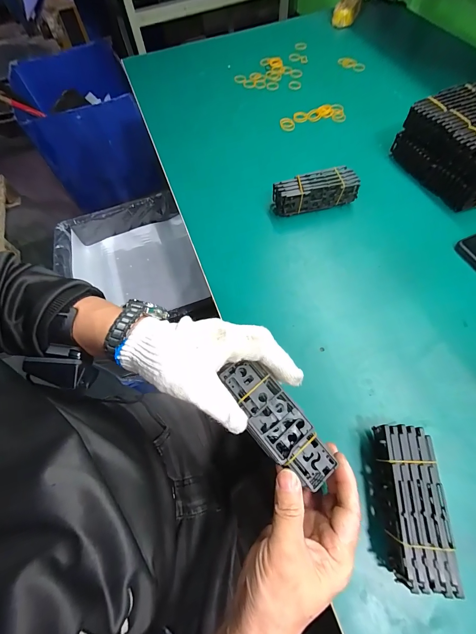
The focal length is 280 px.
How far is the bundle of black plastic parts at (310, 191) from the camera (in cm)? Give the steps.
Endpoints: (272, 201), (360, 181)
Physical size: about 14.7 cm
Size in pixels = sqrt((360 - 272)^2 + (201 - 181)^2) = 90 px
Depth = focal length * physical size / size in pixels = 280 * 14.7 / 90 = 45.7 cm
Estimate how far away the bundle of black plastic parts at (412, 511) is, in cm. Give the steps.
Endpoints: (396, 424), (429, 594)
Physical size: about 16.6 cm
Size in pixels = sqrt((429 - 396)^2 + (594 - 424)^2) = 173 px
Depth = focal length * physical size / size in pixels = 280 * 16.6 / 173 = 26.9 cm
